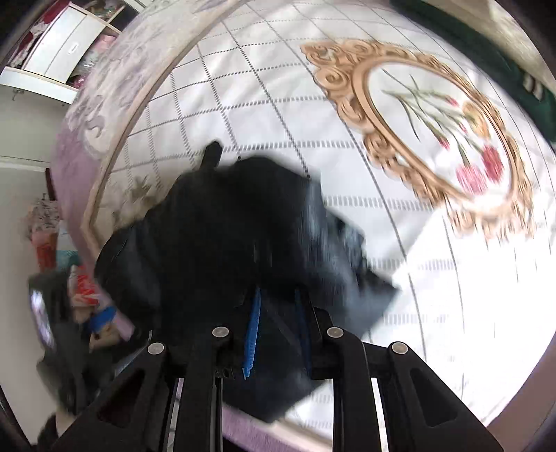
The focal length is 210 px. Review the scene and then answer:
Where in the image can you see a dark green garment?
(514, 77)

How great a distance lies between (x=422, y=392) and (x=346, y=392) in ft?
0.101

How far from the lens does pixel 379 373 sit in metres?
0.063

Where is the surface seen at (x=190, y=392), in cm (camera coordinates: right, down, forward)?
(-2.6, 4.7, 4.9)

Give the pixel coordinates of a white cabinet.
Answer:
(63, 37)

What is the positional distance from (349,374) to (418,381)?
0.028 m

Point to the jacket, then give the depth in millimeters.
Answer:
(226, 226), 124 millimeters

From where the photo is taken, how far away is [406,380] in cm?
5.0

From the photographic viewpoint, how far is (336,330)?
7.7cm

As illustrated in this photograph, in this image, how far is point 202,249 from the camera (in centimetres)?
12.8

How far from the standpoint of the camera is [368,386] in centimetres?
5.0

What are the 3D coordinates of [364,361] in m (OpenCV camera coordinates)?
(0.030, 0.042, 0.060)

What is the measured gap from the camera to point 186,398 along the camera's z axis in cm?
4.6

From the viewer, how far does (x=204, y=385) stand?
5.2 centimetres

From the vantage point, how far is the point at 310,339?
0.251ft
